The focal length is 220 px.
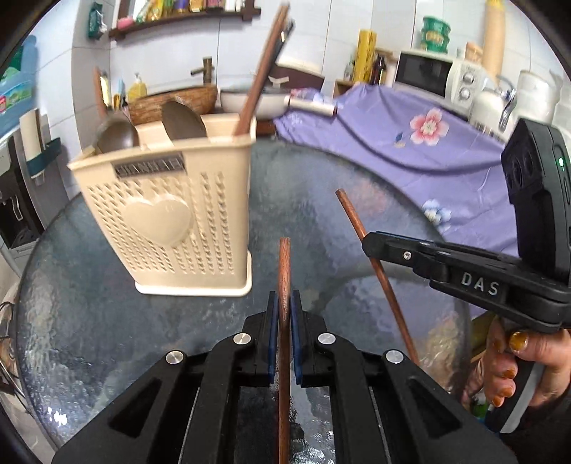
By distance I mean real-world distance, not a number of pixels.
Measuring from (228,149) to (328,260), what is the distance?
187 mm

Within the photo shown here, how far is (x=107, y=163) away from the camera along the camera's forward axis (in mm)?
97

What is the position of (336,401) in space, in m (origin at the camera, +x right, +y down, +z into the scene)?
(0.015, 0.049, 0.052)

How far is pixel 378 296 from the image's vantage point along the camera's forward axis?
0.225 m

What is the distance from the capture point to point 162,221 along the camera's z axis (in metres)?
0.137

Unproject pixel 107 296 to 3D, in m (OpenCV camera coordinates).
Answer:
(-0.204, 0.065, 0.184)

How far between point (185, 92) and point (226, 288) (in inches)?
28.23

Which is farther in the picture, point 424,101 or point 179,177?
point 424,101

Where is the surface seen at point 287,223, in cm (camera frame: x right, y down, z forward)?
(0.3, -2.2, 30.4)

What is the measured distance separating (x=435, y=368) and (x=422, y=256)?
161 mm

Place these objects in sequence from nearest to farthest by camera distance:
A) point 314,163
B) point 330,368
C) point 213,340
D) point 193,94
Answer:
point 330,368 → point 213,340 → point 314,163 → point 193,94

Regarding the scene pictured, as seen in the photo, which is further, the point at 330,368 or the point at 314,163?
the point at 314,163

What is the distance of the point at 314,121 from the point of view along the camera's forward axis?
0.719m

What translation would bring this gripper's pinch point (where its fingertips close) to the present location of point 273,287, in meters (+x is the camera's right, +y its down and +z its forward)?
(-0.012, 0.014, 0.094)

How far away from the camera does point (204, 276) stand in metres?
0.189

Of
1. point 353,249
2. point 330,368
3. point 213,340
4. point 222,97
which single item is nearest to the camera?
point 330,368

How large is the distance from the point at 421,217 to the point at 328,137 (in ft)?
1.636

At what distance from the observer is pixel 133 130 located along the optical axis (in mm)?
135

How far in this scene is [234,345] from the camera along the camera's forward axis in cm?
7.4

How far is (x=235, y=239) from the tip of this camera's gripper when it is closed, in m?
0.059

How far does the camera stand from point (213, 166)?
11.5cm

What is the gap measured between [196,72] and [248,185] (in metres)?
1.000

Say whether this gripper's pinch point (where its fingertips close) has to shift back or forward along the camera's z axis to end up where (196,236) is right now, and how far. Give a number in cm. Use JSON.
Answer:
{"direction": "forward", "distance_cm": 2.3}

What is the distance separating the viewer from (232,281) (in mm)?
199

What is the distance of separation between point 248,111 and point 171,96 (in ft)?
2.180

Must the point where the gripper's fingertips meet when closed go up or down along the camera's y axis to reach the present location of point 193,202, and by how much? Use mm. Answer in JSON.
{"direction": "up", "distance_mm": 59}

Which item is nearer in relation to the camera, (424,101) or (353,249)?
(353,249)
